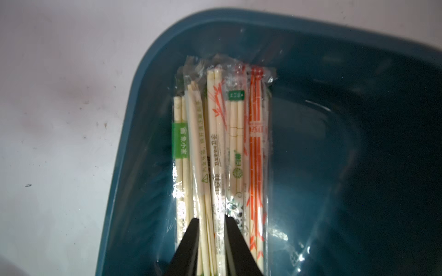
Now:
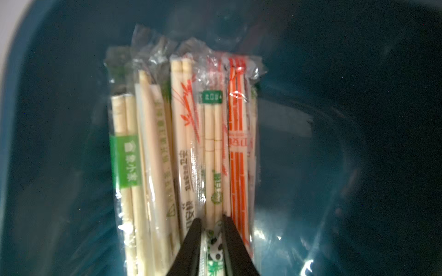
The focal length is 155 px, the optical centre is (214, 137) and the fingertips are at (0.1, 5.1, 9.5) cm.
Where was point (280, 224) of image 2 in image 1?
[292, 197]
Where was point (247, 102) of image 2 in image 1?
[263, 99]
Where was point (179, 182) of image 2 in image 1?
[210, 158]
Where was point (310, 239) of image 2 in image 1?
[316, 211]
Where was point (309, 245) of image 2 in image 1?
[314, 216]
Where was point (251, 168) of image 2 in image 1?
[265, 150]
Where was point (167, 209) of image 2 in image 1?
[202, 176]
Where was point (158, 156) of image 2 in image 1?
[197, 138]
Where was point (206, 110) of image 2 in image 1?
[231, 105]
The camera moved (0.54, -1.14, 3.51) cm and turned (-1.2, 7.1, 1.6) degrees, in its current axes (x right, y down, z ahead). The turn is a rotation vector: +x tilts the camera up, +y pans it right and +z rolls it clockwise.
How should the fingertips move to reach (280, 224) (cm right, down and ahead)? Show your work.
Match in image 1: (292, 197)
Lens distortion: small
With the camera's turn undone = (292, 197) rotated by (1.2, -7.1, -1.6) degrees = (270, 188)
Disparity in y = 188 - 224 = -36 px
Pixels from centre = 188 - 137 = 51 px
Depth = (focal length * move down - pixels from centre * move ahead) / disparity = (155 * (-1.14) - 51 * 3.51) / (-36) = (-176.7 - 179.01) / (-36) = -355.71 / (-36) = 9.9 cm
Right of the camera ≈ 4.3 cm
Down from the camera ≈ 5.1 cm
Offset = (right, down, depth) - fingertips = (4.3, 5.1, 9.9) - (0.1, 5.1, 9.5) = (4.2, 0.0, 0.4) cm
Is that point where the fingertips would close? maybe
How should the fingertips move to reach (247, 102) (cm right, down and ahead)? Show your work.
Match in image 1: (263, 99)
Lens distortion: small
With the camera's turn undone = (263, 99) rotated by (1.2, -7.1, -1.6) degrees = (242, 96)
Disparity in y = 96 - 102 = -6 px, too small to triangulate
Depth ≈ 8.9 cm
Right of the camera = (x - centre x) * depth / focal length = (247 - 214) * 8.9 / 155 = 1.9 cm
Down from the camera = (y - centre y) * depth / focal length = (102 - 137) * 8.9 / 155 = -2.0 cm
Offset = (right, down, depth) - fingertips = (1.9, -2.0, 8.9) - (0.1, 5.1, 9.5) = (1.8, -7.1, -0.6) cm
Is that point where the fingertips would close? no
